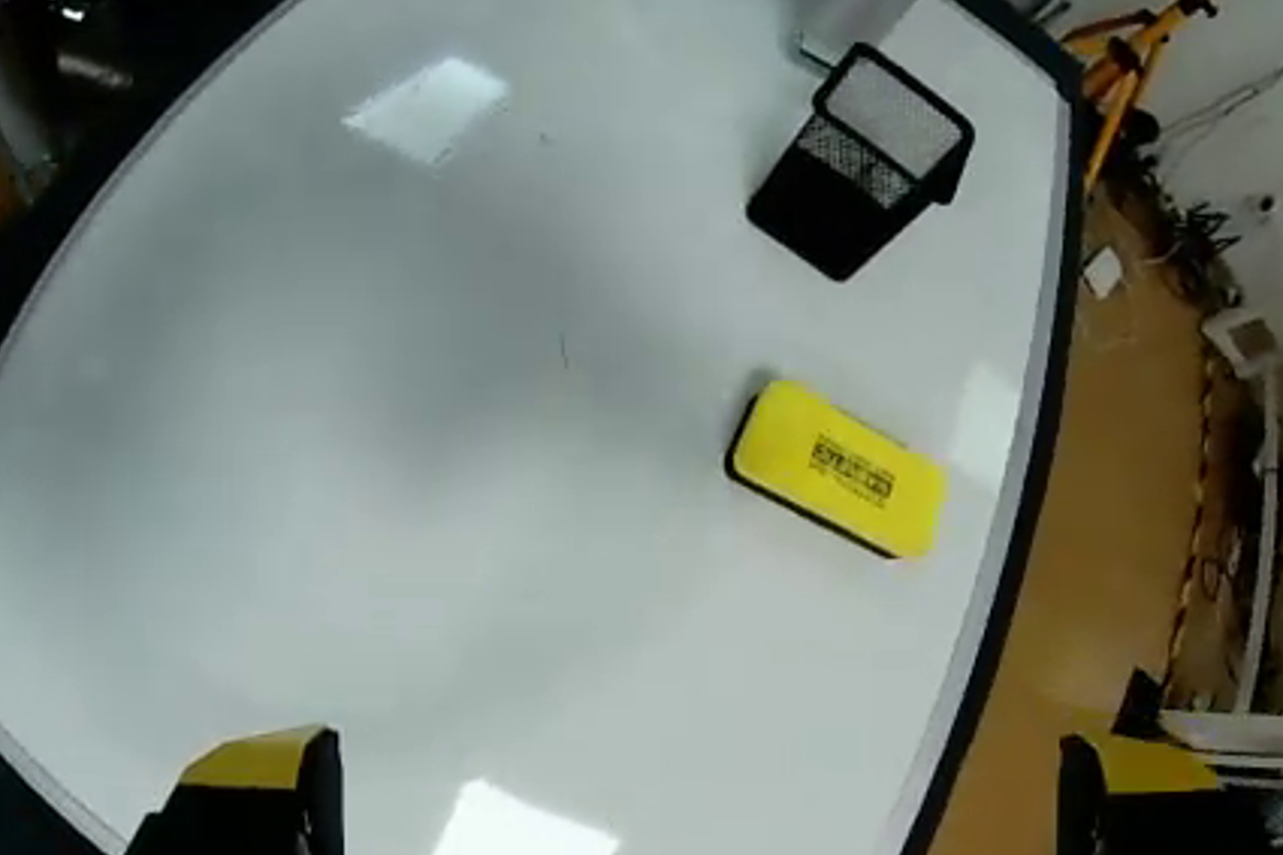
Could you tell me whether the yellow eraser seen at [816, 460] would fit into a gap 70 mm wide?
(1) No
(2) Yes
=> 2
